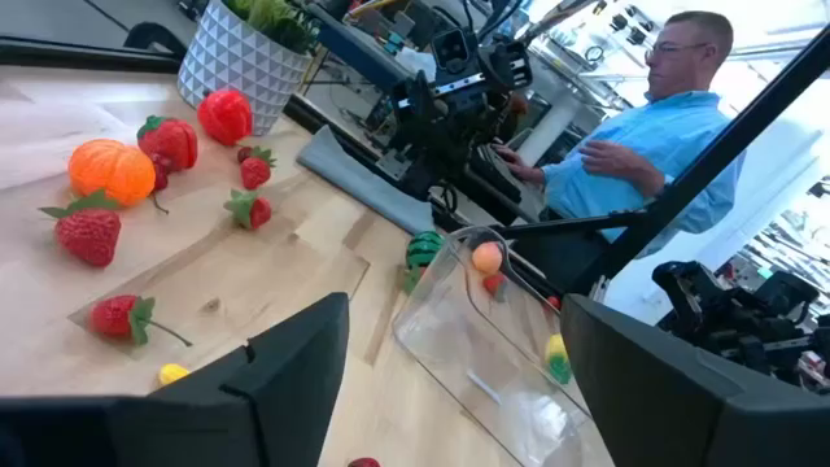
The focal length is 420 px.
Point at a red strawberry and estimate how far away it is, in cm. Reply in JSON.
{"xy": [122, 313], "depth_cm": 20.7}
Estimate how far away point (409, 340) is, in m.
0.332
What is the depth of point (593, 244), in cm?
77.6
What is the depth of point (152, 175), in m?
0.277
